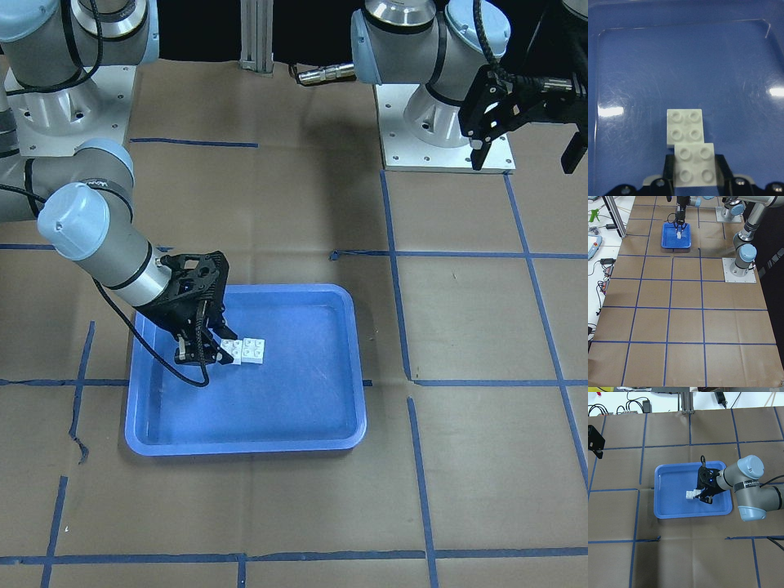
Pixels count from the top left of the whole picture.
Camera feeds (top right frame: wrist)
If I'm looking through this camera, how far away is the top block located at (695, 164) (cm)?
15 cm

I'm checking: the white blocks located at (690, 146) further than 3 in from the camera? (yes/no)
yes

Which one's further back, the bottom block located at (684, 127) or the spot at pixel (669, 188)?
the bottom block located at (684, 127)

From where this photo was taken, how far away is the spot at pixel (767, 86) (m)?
0.21 m

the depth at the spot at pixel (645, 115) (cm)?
19 cm

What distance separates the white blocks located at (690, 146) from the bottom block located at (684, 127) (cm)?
2 cm

